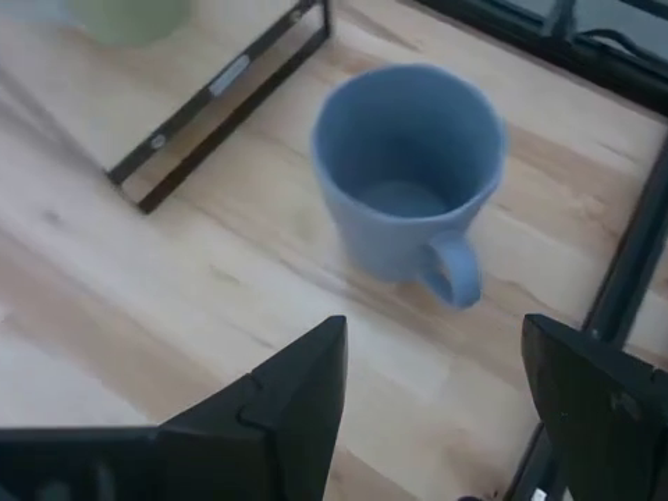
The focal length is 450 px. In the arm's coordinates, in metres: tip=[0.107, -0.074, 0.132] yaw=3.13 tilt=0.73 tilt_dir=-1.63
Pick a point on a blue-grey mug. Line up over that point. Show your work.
Blue-grey mug: at (408, 139)
Where the gripper would land: (396, 384)
Offset right in the image ≈ 0.004 m
Offset up in the image ≈ 0.134 m
Image right, in the arm's axes = (cos(yaw), sin(yaw)) = (cos(3.13), sin(3.13)) = (-1.000, 0.012)
Image up, in the arm's axes = (-sin(yaw), cos(yaw)) = (-0.012, -1.000)
Move = offset right * image right + offset up * image up = 0.004 * (-1.000, 0.012) + 0.134 * (-0.012, -1.000) = (-0.006, -0.134) m
Target = tip + move = (0.107, -0.074) + (-0.006, -0.134) = (0.101, -0.208) m
Length of the move = sqrt((-0.006)^2 + (-0.134)^2) = 0.134 m
Lined up to begin with (within 0.02 m)? 0.134 >= 0.02, so no
